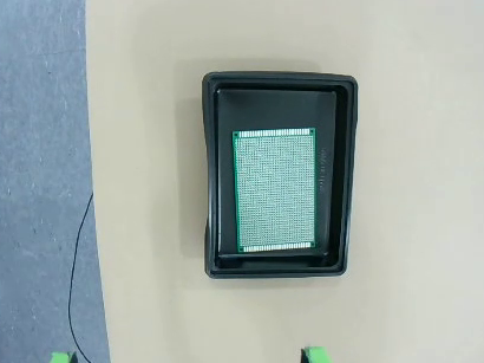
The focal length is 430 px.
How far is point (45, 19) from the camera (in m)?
1.123
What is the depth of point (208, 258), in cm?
39.4
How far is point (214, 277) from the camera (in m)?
0.401
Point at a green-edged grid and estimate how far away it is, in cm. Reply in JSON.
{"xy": [275, 159], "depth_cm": 39.7}
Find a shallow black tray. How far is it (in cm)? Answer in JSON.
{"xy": [241, 99], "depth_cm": 38.1}
